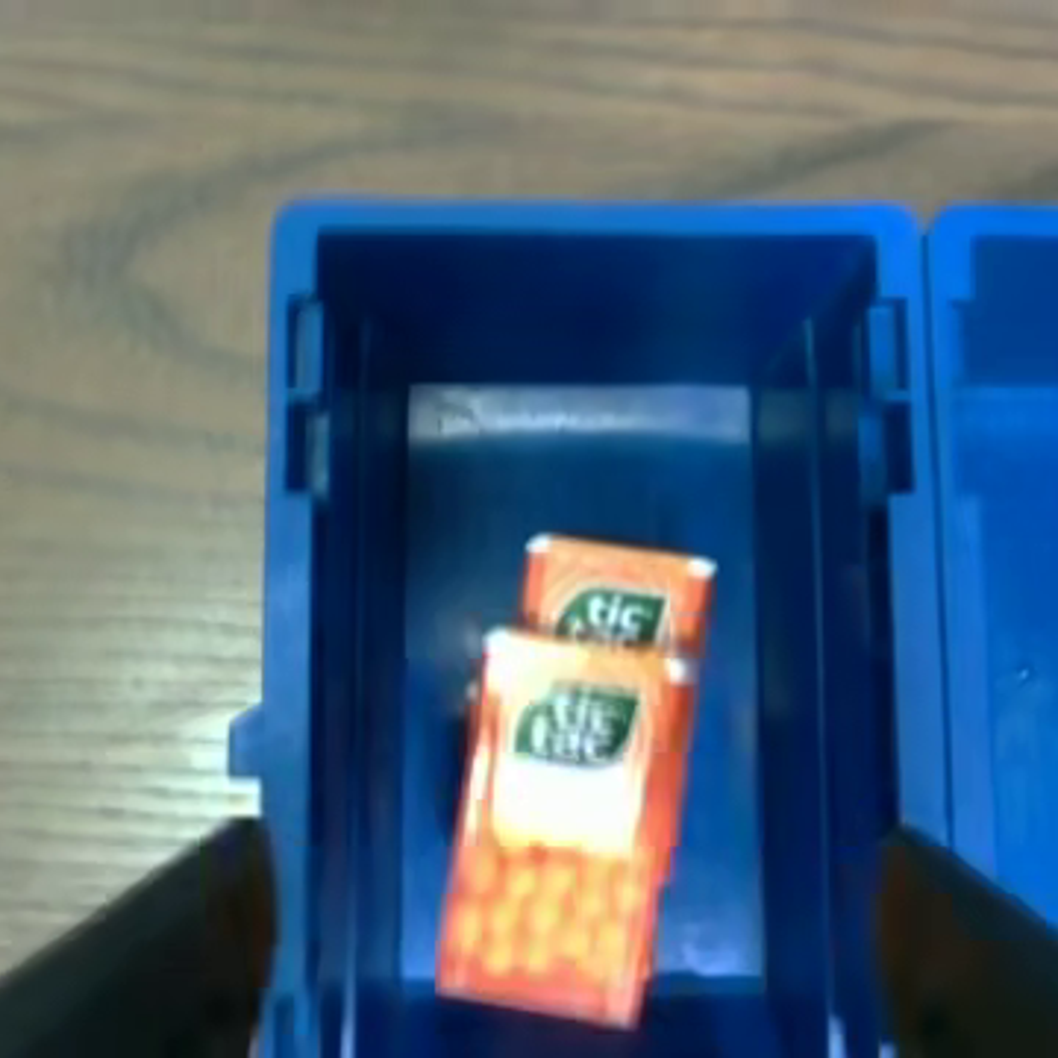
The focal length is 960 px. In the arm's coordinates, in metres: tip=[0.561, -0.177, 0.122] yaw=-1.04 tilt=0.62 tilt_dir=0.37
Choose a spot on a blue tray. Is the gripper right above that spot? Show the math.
Blue tray: pixel (310, 589)
Going straight down, the gripper lands at: (538, 794)
Error right in the picture ~ -0.034 m
Error up in the picture ~ 0.033 m
Picture right, in the arm's axes = (cos(yaw), sin(yaw)) = (cos(-1.04), sin(-1.04)) = (0.506, -0.862)
Picture up, in the arm's axes = (-sin(yaw), cos(yaw)) = (0.862, 0.506)
Move = error right * picture right + error up * picture up = -0.034 * (0.506, -0.862) + 0.033 * (0.862, 0.506) = (0.011, 0.046) m
Target = tip + move = (0.561, -0.177) + (0.011, 0.046) = (0.572, -0.131) m
Length of the move = sqrt(0.011**2 + 0.046**2) = 0.047 m
Lined up (within 0.02 m)? 0.047 >= 0.02, so no
